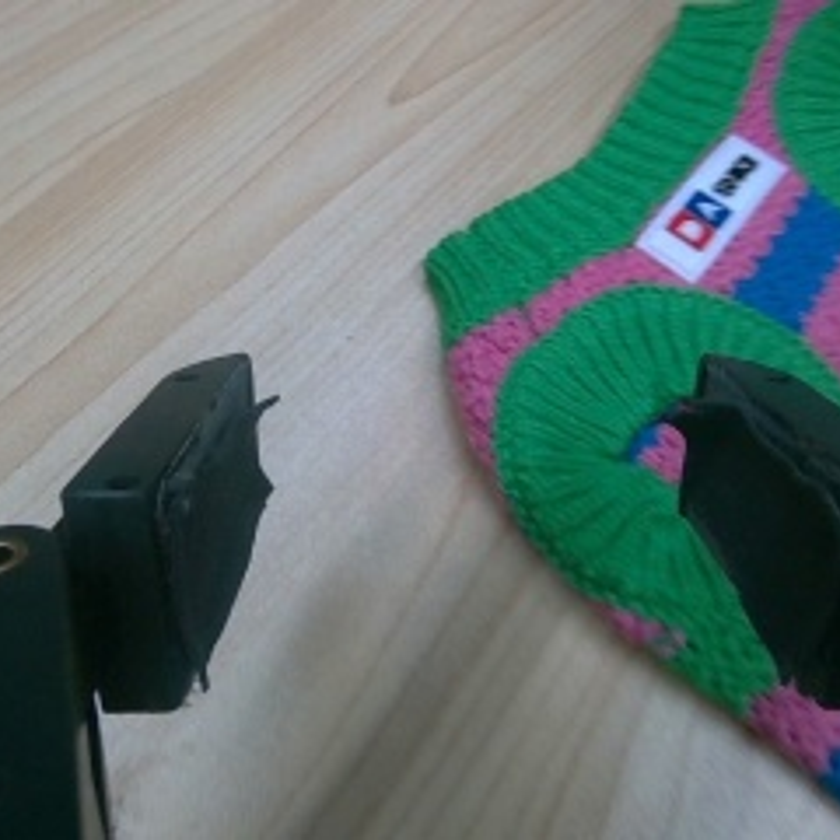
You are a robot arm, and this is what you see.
I need the width of the white label.
Answer:
Probably around 1.5 cm.
Next, the distance between the green ribbed armhole @ 561,225 and the white label @ 694,225.
Answer:
About 2.7 cm.
